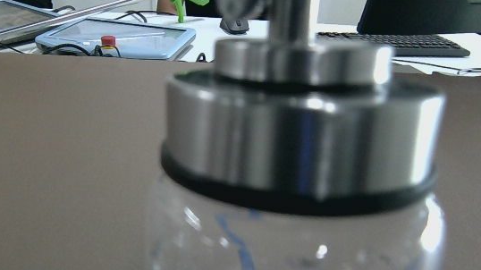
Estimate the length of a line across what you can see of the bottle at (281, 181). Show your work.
True size ~ 23.7 cm
Endpoints: (156, 181), (434, 181)
Size in the image = 434 - 156 = 278 px
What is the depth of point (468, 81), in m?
0.577
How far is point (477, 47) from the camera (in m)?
1.073
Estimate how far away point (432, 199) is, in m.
0.336
